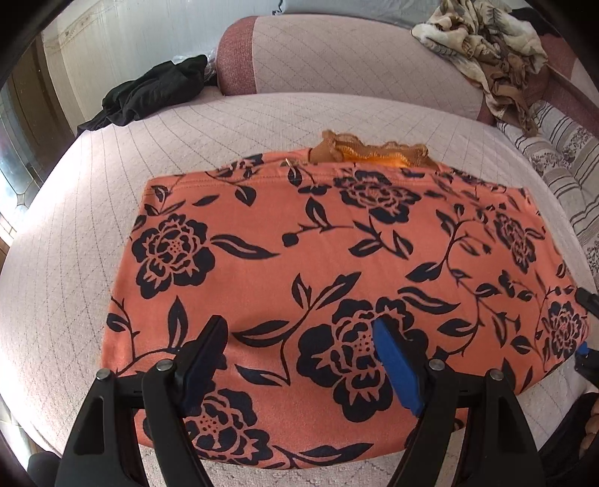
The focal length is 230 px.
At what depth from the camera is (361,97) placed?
1.318 ft

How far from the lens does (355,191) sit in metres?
0.19

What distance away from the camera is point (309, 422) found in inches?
3.79

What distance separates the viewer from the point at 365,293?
0.14 m

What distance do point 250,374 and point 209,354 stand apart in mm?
35

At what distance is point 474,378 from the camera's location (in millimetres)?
60

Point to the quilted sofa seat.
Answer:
[75, 262]

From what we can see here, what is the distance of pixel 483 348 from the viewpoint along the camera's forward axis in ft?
0.36

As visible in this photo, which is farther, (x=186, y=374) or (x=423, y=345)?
(x=423, y=345)

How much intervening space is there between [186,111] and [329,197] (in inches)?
15.59

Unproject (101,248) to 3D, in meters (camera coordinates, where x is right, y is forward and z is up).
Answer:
(-0.216, 0.182, 0.009)

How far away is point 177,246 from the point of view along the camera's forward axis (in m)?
0.15

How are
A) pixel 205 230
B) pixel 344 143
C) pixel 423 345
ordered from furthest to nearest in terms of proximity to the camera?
pixel 344 143
pixel 205 230
pixel 423 345

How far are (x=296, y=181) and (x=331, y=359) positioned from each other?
0.487 ft

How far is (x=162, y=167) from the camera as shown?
0.25 metres

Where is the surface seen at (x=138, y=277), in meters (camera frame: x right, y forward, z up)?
(-0.119, 0.140, -0.015)

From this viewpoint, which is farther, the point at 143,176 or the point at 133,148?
the point at 133,148

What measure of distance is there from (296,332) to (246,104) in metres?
0.42
